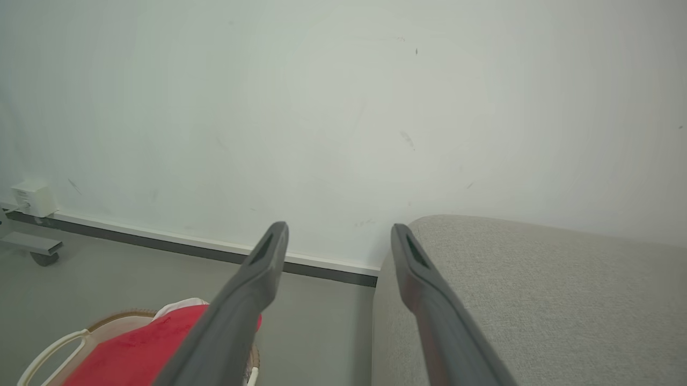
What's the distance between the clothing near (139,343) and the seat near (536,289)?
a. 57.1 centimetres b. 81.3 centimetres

a

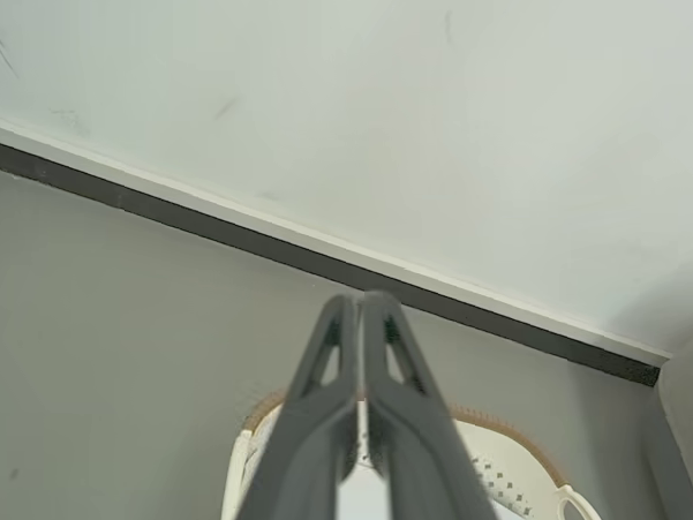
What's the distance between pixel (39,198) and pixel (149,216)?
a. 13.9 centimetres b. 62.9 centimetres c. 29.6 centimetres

a

